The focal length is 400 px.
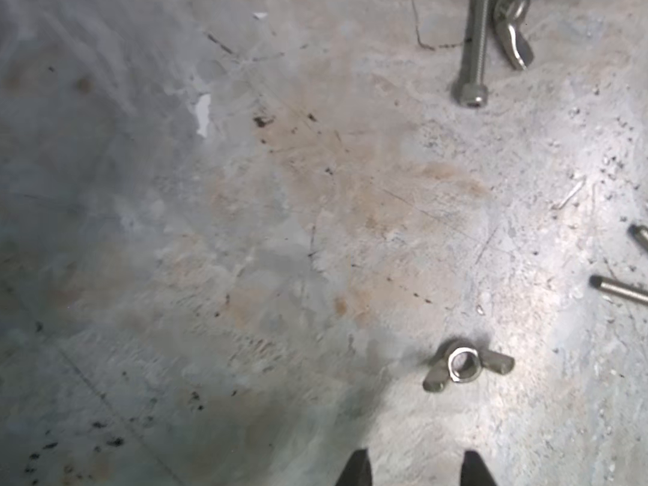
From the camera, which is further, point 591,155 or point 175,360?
point 175,360

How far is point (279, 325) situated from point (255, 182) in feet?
0.139

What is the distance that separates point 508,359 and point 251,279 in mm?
87

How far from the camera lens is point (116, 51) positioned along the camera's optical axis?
0.130 metres

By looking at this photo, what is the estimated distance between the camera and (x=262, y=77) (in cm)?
12.6

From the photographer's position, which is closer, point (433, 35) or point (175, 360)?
point (433, 35)

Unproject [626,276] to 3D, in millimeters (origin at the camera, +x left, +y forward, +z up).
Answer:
(-104, 120, -11)

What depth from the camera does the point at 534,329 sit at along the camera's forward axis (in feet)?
0.413

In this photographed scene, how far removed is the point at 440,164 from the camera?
123 mm

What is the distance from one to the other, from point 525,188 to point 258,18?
0.095 meters

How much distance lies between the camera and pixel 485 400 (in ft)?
0.429

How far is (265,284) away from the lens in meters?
0.133

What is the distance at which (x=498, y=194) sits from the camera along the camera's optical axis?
122 mm

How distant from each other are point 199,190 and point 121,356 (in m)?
0.053

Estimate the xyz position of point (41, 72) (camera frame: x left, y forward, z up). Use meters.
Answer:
(0.076, 0.133, 0.045)

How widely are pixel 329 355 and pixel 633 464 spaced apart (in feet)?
0.386

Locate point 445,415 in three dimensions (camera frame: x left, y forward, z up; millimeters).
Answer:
(-41, 133, -55)

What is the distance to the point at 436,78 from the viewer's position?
120mm

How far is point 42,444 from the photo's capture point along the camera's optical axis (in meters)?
0.146

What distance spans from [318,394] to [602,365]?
9.8 centimetres
